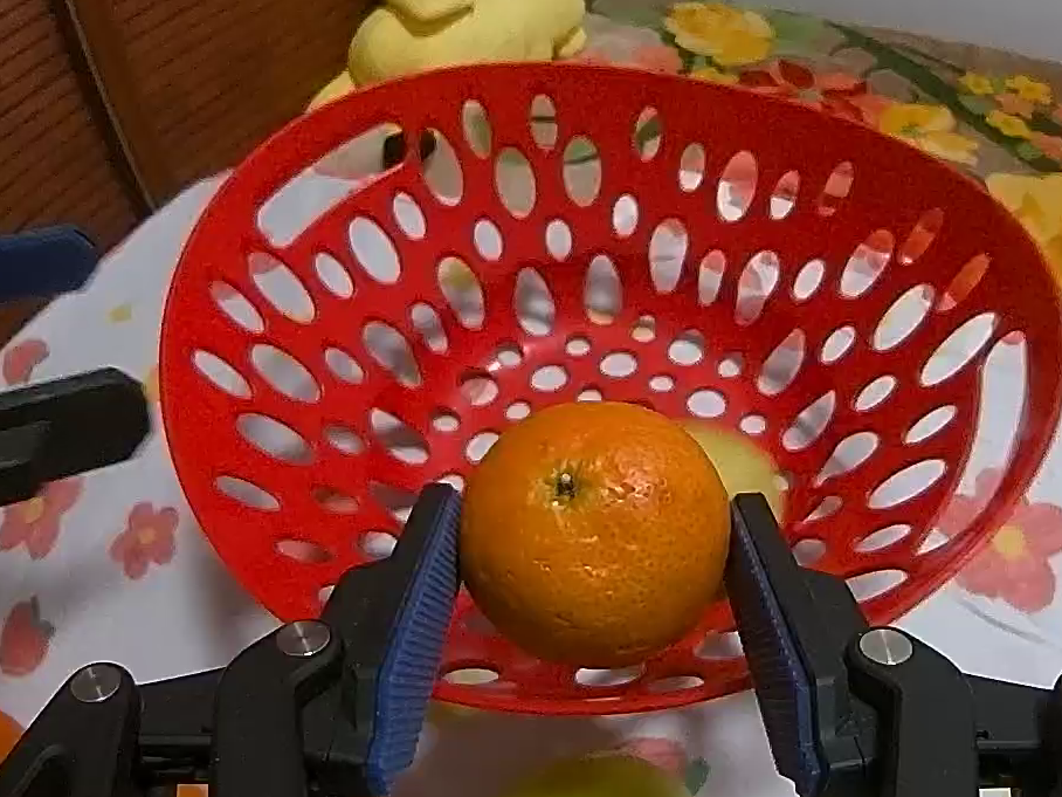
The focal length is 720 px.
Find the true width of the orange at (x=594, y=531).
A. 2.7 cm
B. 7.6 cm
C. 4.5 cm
C. 4.5 cm
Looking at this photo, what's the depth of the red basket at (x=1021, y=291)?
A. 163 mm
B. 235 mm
A. 163 mm
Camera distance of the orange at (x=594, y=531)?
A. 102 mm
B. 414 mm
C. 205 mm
A. 102 mm
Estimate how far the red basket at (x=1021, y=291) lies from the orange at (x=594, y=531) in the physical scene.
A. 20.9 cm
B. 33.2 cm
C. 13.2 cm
C. 13.2 cm
